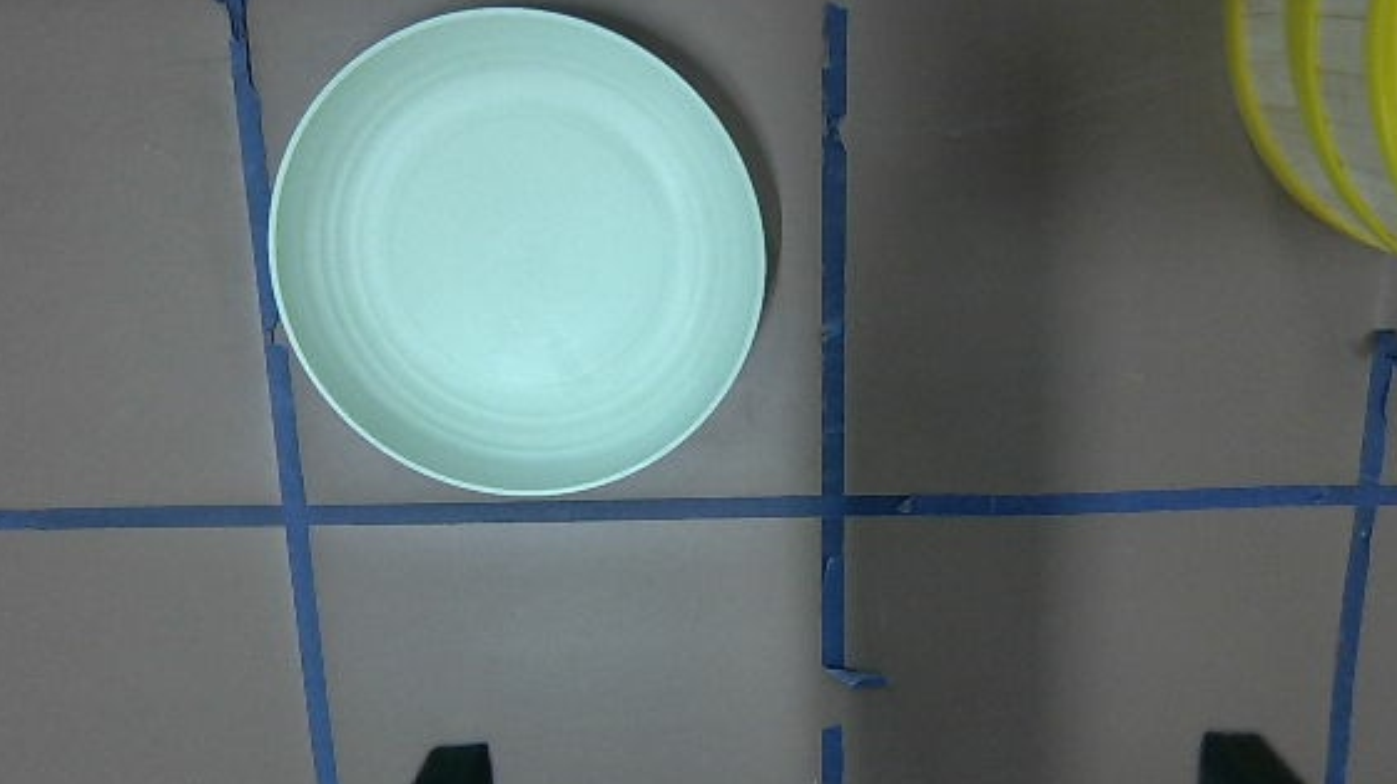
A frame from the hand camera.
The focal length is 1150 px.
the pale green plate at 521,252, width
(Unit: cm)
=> Approximately 20.0 cm.
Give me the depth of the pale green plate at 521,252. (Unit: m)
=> Approximately 0.488 m.
